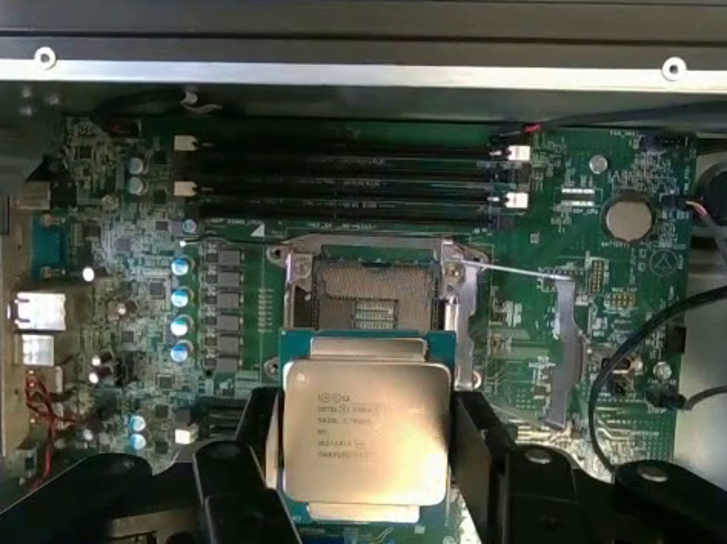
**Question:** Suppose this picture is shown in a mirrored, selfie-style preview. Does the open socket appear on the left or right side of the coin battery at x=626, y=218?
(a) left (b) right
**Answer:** (b)

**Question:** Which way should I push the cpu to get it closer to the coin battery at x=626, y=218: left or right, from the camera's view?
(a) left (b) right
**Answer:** (b)

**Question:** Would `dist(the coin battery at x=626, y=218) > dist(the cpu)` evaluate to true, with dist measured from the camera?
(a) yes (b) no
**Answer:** (a)

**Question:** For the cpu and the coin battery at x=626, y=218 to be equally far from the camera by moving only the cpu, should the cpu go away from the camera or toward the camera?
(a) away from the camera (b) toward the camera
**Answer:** (a)

